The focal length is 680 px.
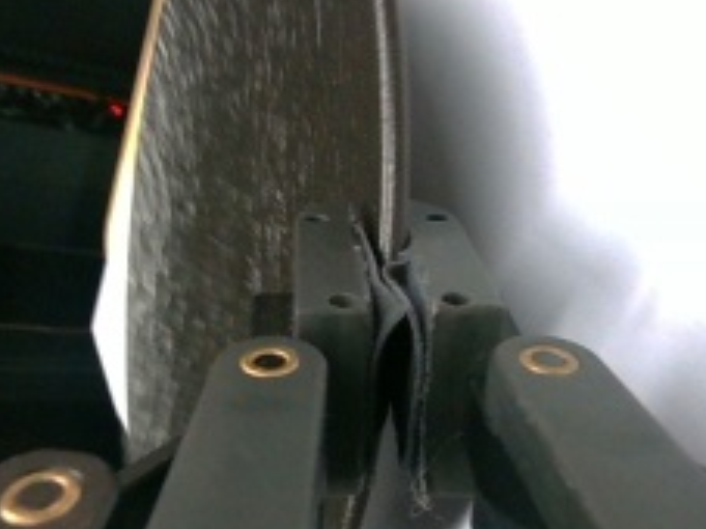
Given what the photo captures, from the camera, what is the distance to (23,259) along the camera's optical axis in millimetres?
1435

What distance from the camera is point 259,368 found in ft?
0.26

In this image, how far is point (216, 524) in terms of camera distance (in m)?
0.06

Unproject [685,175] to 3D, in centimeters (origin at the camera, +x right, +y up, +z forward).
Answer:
(4.9, 1.3, 10.2)

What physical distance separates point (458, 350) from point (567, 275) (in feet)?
0.13

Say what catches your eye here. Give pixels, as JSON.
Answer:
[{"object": "round black textured plate", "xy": [269, 147]}]

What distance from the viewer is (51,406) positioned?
126.0cm

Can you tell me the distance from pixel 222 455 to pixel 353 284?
37 mm

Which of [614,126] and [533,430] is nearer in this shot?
[533,430]

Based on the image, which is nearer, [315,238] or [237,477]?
[237,477]

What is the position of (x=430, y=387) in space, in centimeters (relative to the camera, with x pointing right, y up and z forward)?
(1.0, -1.6, 8.8)

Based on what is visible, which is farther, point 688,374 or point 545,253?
point 545,253

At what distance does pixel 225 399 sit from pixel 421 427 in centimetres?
3.0

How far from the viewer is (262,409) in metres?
0.07

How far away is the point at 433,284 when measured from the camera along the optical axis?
0.09 metres

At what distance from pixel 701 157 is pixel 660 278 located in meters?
0.02

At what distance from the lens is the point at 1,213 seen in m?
1.40

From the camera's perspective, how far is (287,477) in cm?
6.1
